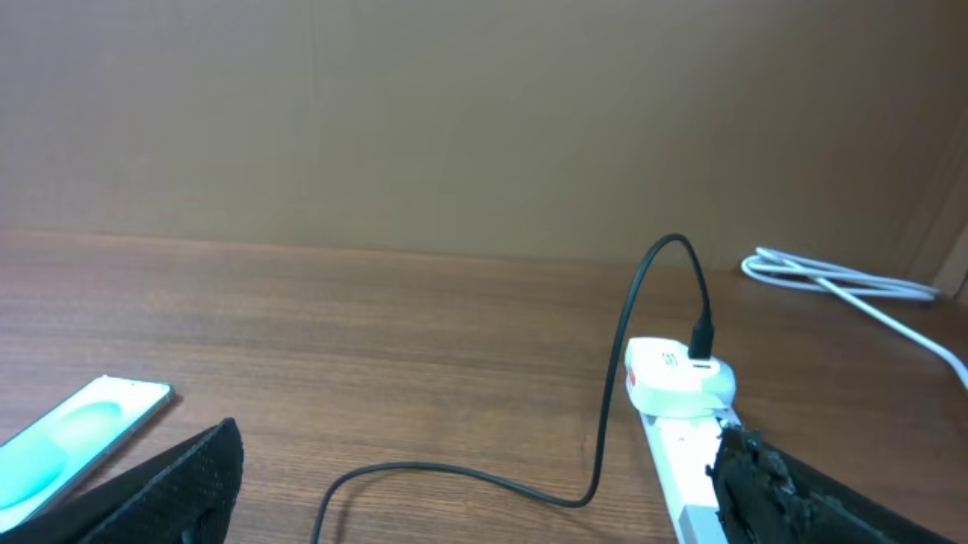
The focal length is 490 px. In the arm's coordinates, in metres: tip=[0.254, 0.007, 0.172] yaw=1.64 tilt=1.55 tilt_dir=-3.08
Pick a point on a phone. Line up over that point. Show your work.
Phone: pixel (52, 455)
Where the gripper would land: below the image
Offset right in the image ≈ -0.265 m
Offset up in the image ≈ 0.158 m
Image right, in the arm's axes = (cos(yaw), sin(yaw)) = (cos(1.64), sin(1.64)) = (-0.069, 0.998)
Image up, in the arm's axes = (-sin(yaw), cos(yaw)) = (-0.998, -0.069)
Move = offset right × image right + offset up × image up = -0.265 × (-0.069, 0.998) + 0.158 × (-0.998, -0.069) = (-0.139, -0.275) m
Target = tip + move = (0.254, 0.007) + (-0.139, -0.275) = (0.115, -0.268) m
Distance to move = √((-0.139)² + (-0.275)²) = 0.308 m
Already lined up (within 0.02 m)? 0.308 ≥ 0.02, so no
